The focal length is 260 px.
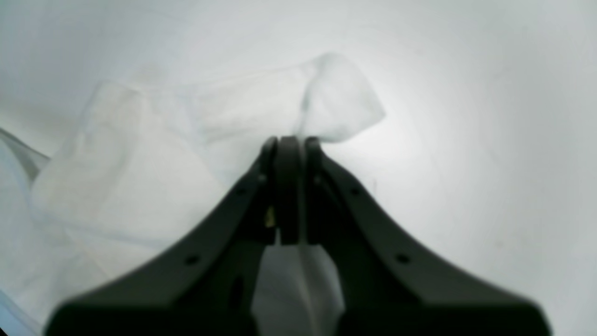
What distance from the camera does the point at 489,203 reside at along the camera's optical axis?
0.375ft

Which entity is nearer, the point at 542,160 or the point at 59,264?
the point at 542,160

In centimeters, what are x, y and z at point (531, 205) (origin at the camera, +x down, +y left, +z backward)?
(1.6, -10.2, -11.2)

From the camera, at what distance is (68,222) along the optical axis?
0.146 metres

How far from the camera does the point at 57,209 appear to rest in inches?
5.73

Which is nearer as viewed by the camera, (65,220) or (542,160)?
(542,160)

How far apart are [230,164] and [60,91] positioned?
0.108m

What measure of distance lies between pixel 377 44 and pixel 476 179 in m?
0.076

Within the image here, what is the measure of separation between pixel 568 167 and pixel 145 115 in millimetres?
201

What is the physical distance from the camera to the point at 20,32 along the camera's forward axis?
0.143 meters

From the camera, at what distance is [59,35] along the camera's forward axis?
0.457ft

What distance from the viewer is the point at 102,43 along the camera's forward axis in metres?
0.136

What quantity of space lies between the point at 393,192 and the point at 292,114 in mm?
60

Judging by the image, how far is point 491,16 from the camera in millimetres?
107

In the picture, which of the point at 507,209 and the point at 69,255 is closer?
the point at 507,209

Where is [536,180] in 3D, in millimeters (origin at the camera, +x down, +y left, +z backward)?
(5, -104, -111)

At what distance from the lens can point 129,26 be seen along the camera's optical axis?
0.435ft

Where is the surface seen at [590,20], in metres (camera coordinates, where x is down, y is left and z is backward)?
(-0.060, -0.119, -0.101)

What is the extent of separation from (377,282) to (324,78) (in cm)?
9.0

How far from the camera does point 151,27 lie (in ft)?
0.429

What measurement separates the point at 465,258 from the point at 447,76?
8.3 cm
